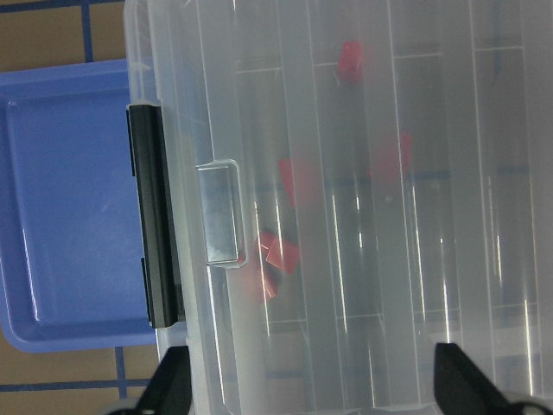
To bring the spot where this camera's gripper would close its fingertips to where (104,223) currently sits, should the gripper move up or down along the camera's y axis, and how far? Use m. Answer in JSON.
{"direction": "up", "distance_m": 0.038}

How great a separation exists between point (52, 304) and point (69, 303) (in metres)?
0.023

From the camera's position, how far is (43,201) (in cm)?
49.9

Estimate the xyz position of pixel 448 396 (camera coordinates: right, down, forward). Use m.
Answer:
(0.056, 0.064, 0.134)

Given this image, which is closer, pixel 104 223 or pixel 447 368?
pixel 447 368

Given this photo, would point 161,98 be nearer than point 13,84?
Yes

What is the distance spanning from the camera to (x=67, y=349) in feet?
1.603

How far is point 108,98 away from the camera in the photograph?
19.15 inches

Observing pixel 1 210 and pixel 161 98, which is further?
pixel 1 210

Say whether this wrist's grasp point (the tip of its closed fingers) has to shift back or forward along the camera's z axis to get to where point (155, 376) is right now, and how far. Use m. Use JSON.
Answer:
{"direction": "back", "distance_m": 0.037}

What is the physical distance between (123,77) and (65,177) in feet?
0.477

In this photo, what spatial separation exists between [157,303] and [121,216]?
211mm

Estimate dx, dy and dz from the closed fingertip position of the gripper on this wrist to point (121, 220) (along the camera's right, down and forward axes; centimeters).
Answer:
(-21.0, -4.1, 33.8)

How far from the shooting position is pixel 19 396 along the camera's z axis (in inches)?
20.60

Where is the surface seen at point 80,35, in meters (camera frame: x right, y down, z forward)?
(-0.243, -0.208, 0.486)

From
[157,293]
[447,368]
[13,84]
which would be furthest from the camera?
[13,84]

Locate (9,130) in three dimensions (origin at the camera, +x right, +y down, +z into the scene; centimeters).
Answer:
(-33.6, -9.4, 49.3)

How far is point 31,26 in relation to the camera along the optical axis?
48.7cm

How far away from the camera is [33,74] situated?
469 mm

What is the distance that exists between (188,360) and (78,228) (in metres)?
0.420

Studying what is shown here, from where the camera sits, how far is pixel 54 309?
509 millimetres

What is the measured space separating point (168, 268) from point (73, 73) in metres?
0.289

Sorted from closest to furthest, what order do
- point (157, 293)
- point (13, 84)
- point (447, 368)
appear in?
point (447, 368), point (157, 293), point (13, 84)

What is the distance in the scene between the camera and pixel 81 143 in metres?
0.493

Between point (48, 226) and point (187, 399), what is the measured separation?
17.41 inches

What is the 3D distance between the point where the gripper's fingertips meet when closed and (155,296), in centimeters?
19.8

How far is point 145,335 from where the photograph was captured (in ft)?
1.592
